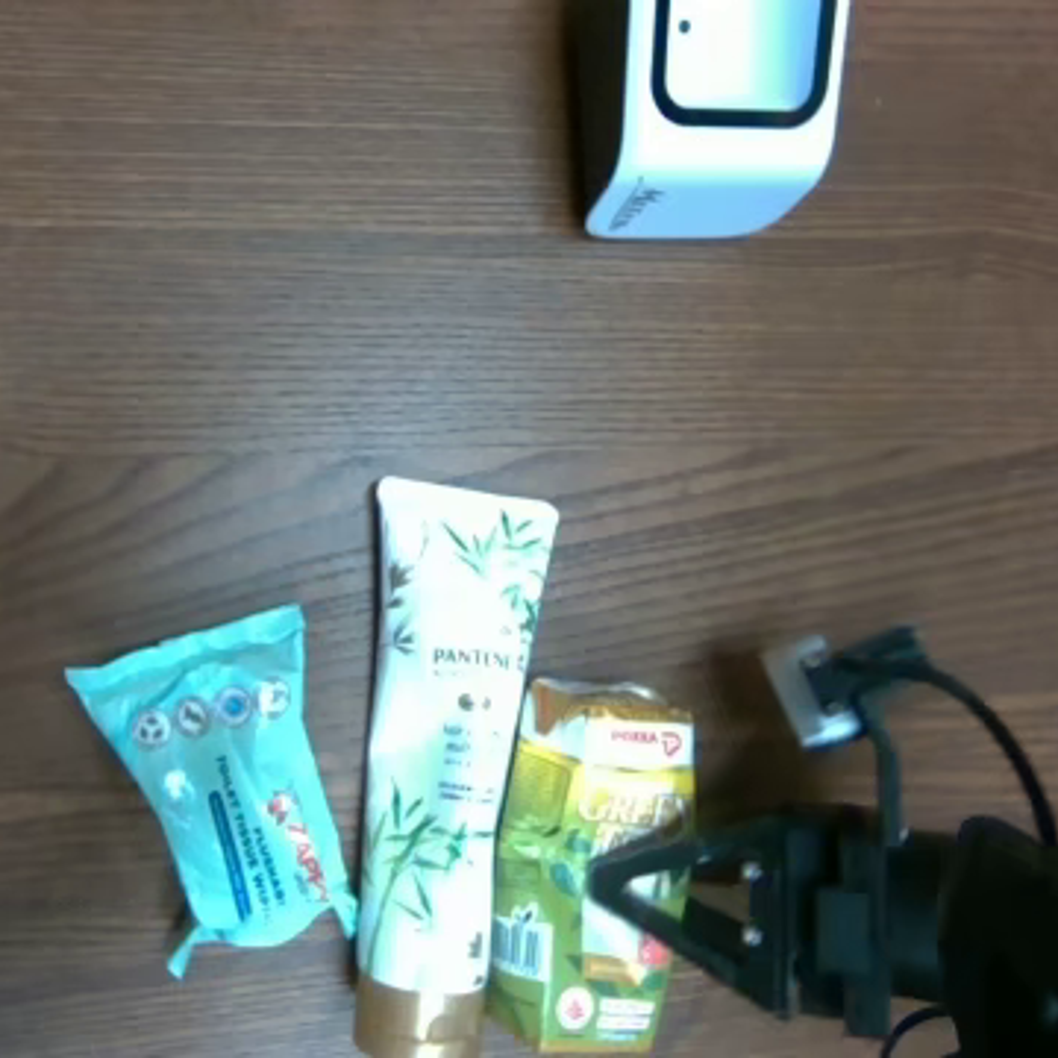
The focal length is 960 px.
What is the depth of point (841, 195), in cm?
43.9
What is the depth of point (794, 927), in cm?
31.1
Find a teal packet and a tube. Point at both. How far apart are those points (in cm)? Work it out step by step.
Teal packet: pixel (195, 703), depth ≈ 34.2 cm
Tube: pixel (462, 539), depth ≈ 37.4 cm
Gap across the image ≈ 11.3 cm
Depth gap = 37.4 - 34.2 = 3.2 cm
Total distance = √(gap across the image² + depth gap²) = √(11.3² + 3.2²) = 11.7 cm
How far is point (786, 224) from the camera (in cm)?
43.2
